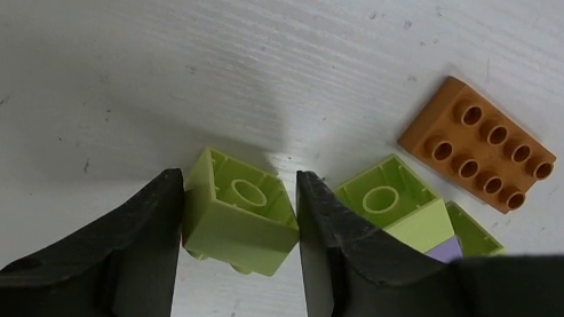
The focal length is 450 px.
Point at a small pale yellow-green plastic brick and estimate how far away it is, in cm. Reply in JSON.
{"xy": [241, 224], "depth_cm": 13.1}
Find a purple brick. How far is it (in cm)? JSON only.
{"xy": [444, 250], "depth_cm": 15.5}
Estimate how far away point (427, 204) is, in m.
0.147
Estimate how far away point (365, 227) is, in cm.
9.4
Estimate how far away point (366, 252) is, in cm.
7.9
